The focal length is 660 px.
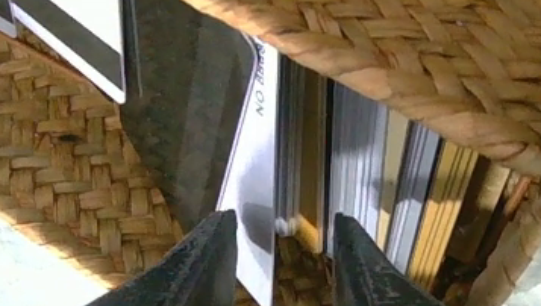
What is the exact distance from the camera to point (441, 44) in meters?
0.10

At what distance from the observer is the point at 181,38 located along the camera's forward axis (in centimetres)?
15.3

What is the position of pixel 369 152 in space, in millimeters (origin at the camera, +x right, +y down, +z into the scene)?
(22, 0, 146)

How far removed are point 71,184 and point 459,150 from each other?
12.0 cm

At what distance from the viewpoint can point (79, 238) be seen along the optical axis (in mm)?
187

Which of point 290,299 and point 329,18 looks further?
point 290,299

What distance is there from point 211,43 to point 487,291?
3.01 inches

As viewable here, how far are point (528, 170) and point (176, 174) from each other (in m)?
0.12

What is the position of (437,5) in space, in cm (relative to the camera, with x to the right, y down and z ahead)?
(2.8, -2.5, 10.9)

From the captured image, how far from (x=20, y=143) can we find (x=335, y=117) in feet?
0.37

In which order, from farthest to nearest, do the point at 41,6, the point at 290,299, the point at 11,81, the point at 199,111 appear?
the point at 11,81 > the point at 41,6 > the point at 290,299 > the point at 199,111

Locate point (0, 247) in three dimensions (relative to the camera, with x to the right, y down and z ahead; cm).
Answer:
(-15.5, 5.5, 38.7)

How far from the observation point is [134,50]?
6.86 inches

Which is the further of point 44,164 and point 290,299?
point 44,164

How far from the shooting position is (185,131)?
0.17 m

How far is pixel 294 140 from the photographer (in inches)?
5.84

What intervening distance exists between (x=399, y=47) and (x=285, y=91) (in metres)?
0.04

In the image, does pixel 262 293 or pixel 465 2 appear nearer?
pixel 465 2

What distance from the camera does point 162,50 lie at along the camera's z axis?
0.535 feet

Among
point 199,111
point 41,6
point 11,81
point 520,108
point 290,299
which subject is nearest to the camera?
point 520,108

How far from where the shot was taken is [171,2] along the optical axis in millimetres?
151

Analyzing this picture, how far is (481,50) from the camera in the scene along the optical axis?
0.10 m

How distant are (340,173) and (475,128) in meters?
0.07
